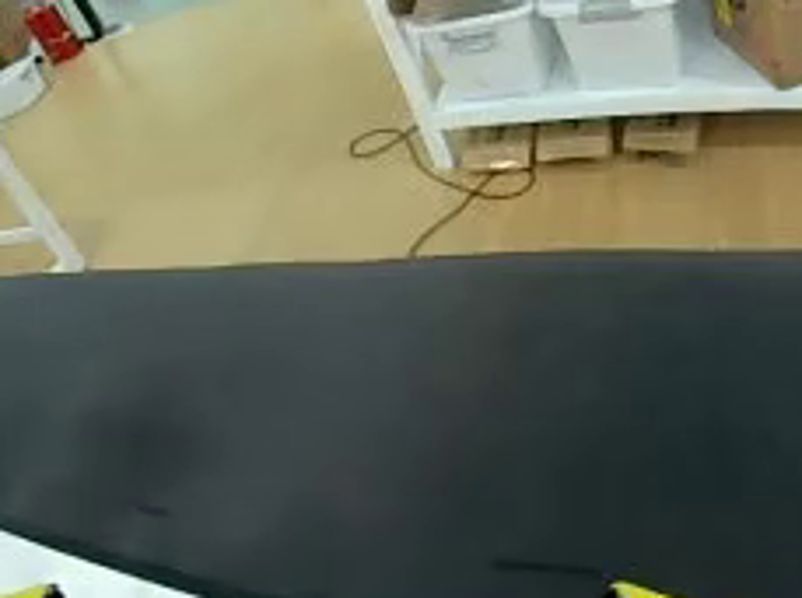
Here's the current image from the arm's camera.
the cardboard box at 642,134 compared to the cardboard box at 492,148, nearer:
cardboard box at 642,134
